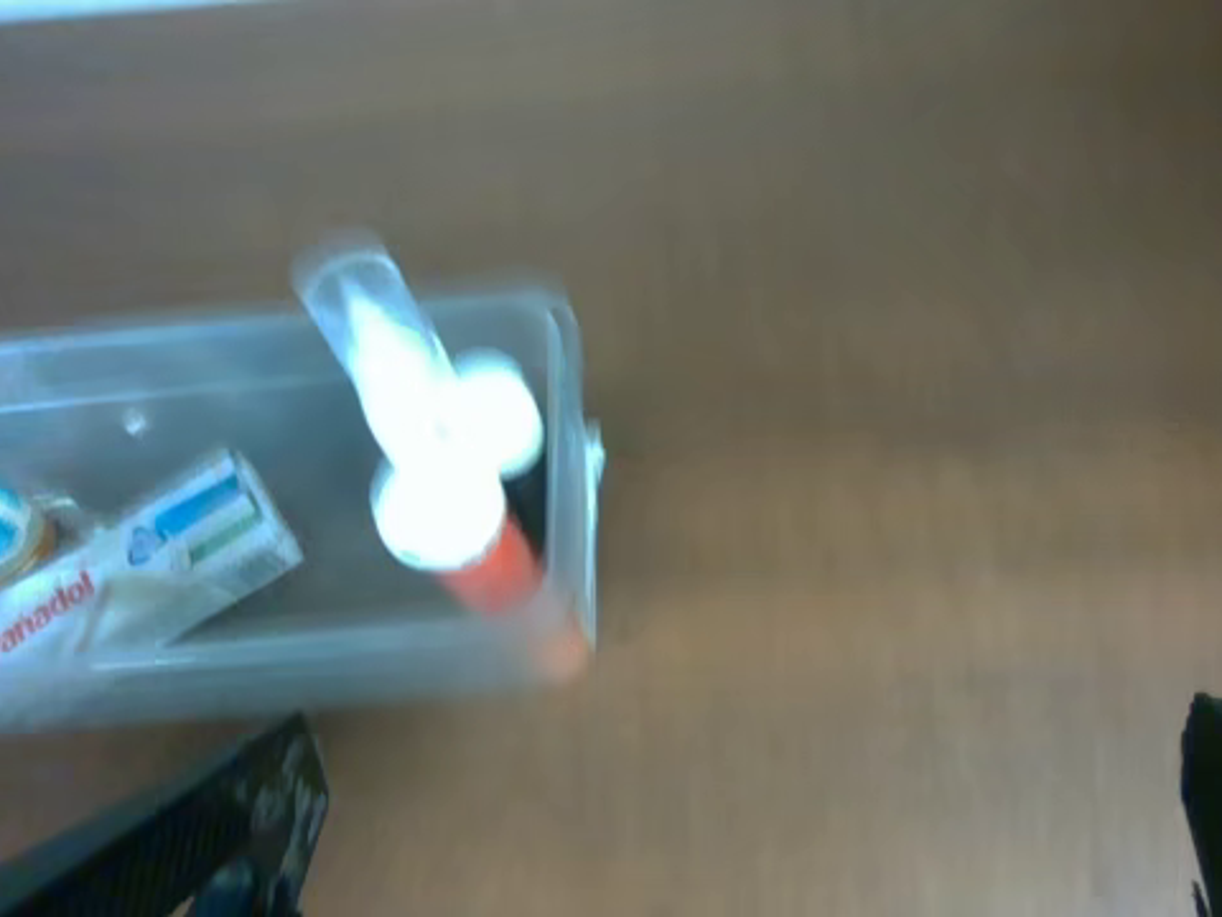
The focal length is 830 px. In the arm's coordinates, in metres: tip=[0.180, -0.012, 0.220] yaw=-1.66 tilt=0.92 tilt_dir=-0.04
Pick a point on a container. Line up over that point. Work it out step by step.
Container: at (82, 408)
Going straight down, the gripper lands at: (757, 851)
Offset right in the picture ≈ -0.282 m
Offset up in the picture ≈ 0.163 m
Picture right, in the arm's axes = (cos(yaw), sin(yaw)) = (cos(-1.66), sin(-1.66)) = (-0.089, -0.996)
Picture up, in the arm's axes = (-sin(yaw), cos(yaw)) = (0.996, -0.089)
Move = offset right · picture right + offset up · picture up = -0.282 · (-0.089, -0.996) + 0.163 · (0.996, -0.089) = (0.187, 0.266) m
Goal = tip + move = (0.180, -0.012) + (0.187, 0.266) = (0.367, 0.254) m
Length of the move = √(0.187² + 0.266²) = 0.325 m
Lined up before moving (within 0.02 m)? 0.325 ≥ 0.02, so no
